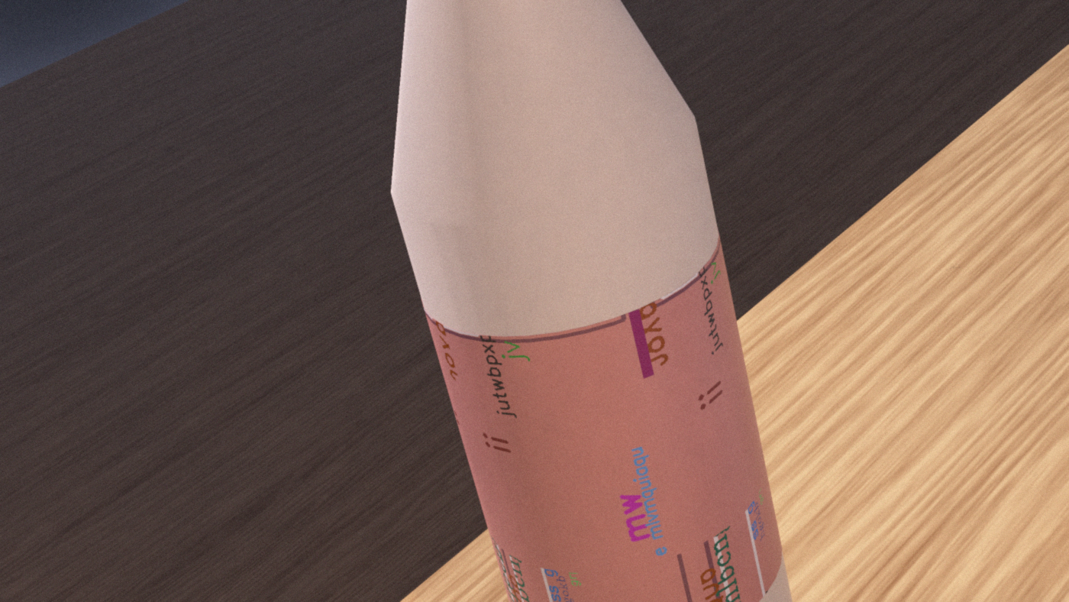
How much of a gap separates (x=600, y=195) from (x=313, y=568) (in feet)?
6.52

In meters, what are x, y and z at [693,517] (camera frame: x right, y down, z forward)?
(0.031, 0.042, 0.326)

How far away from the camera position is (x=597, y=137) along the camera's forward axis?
294 mm

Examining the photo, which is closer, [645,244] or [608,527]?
[645,244]

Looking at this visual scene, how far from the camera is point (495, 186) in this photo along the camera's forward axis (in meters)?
0.29

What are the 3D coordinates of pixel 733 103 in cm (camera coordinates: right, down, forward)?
(40.5, -40.2, 340.9)

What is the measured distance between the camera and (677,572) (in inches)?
12.94

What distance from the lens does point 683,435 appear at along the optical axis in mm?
319

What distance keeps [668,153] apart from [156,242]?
3.26m

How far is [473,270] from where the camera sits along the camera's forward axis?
0.30 m

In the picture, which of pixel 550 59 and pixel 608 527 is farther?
pixel 608 527

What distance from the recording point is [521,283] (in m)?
0.30

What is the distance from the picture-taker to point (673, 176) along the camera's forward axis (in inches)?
11.95

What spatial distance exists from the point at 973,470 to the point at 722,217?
2503mm

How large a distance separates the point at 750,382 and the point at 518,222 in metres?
0.22

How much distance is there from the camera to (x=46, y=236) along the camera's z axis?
3652 millimetres

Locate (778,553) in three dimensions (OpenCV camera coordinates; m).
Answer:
(0.051, 0.053, 0.351)

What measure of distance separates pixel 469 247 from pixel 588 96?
0.113 ft

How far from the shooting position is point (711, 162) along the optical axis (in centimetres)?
315.8

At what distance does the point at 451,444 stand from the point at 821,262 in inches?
74.61
